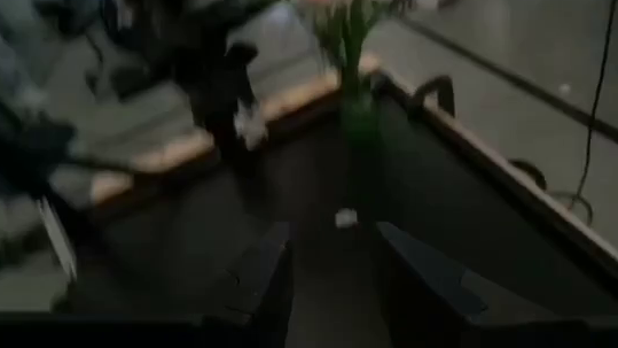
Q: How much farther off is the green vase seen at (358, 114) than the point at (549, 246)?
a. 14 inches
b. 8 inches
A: b.
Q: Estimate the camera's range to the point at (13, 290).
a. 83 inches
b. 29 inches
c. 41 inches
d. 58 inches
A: b.
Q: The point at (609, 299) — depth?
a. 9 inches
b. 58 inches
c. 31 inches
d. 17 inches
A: d.
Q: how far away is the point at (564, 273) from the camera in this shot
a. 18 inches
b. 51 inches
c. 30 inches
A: a.
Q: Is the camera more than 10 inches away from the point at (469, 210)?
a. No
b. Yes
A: b.
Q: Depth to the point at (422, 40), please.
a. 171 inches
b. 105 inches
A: b.
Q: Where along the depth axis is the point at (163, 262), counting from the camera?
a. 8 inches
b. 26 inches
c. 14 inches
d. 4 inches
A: b.
